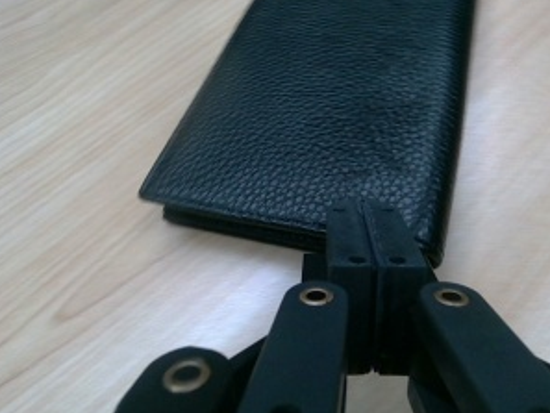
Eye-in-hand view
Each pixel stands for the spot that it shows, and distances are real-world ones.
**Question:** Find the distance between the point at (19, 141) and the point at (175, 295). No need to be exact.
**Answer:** Around 115 millimetres.

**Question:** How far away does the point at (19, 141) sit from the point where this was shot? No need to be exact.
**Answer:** Approximately 188 millimetres.

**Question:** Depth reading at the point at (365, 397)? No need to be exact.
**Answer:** I'd estimate 99 millimetres.

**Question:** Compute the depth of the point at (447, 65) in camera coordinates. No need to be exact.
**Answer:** I'd say 135 millimetres.

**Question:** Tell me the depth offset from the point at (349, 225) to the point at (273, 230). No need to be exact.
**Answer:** The point at (273, 230) sits 21 millimetres further back.

